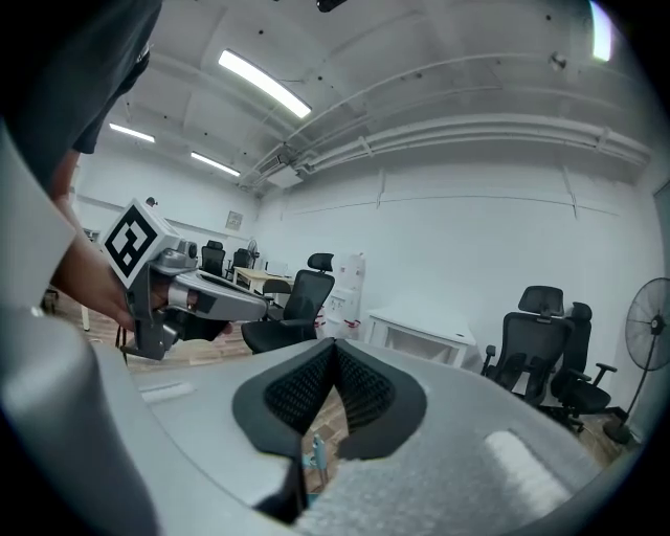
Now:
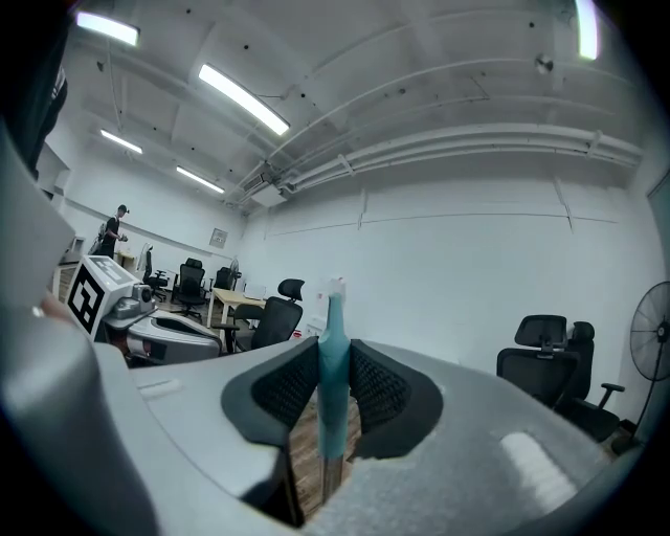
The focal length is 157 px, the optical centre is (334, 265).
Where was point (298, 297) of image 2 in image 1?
[328, 269]
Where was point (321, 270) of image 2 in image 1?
[342, 246]
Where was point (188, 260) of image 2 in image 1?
[209, 242]
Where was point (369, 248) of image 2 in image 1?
[387, 226]
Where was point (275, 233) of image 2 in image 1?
[293, 214]
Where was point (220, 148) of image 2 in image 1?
[234, 131]
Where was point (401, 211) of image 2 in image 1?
[418, 192]
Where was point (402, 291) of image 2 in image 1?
[419, 265]
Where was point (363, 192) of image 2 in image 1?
[381, 172]
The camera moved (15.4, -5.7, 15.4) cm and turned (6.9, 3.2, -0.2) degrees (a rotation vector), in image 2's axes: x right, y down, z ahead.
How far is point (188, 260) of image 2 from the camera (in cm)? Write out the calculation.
In image 1: (209, 242)
Lens distortion: too large to triangulate
Depth ≈ 235.6 cm
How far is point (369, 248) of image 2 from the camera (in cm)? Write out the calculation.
In image 1: (387, 226)
Lens distortion: small
Without the rotation = (387, 226) rotated by (-6.9, -3.2, 0.2) degrees = (376, 246)
Shift in x = 376 - 369 = 7 px, too small to triangulate
Depth ≈ 177.9 cm
